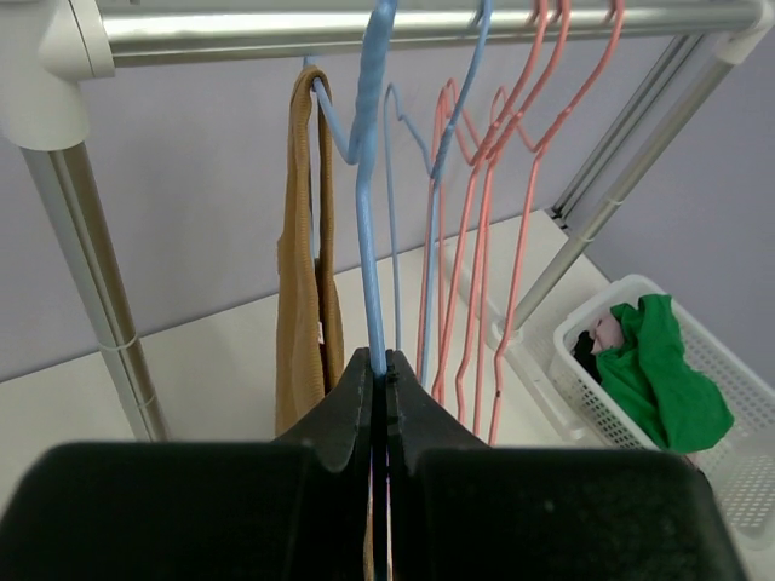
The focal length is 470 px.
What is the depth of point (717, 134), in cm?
75.8
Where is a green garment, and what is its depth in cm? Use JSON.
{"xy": [669, 398], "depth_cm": 61.5}
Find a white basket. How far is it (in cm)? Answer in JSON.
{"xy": [739, 466], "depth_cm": 71.8}
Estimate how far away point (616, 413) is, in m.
0.61
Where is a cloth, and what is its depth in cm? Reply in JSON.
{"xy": [607, 335], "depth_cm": 71.3}
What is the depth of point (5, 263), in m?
0.43
